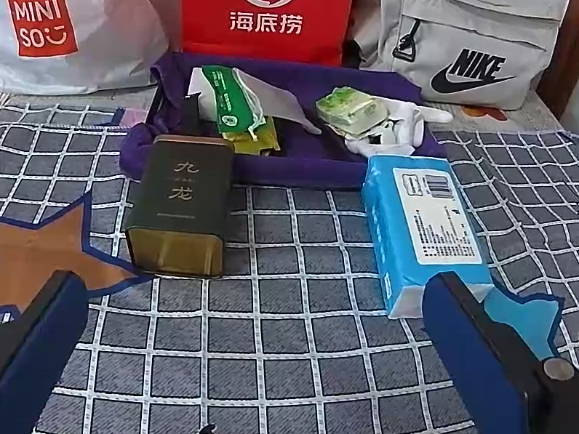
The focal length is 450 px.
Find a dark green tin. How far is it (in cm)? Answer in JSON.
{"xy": [182, 208], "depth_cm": 36.0}
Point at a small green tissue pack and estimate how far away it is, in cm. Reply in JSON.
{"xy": [346, 110], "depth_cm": 52.6}
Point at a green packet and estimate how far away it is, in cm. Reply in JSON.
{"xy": [230, 99], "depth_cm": 50.1}
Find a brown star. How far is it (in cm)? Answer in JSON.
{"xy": [30, 259], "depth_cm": 37.1}
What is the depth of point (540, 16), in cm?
58.0
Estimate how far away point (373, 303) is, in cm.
37.6
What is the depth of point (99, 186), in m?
0.453
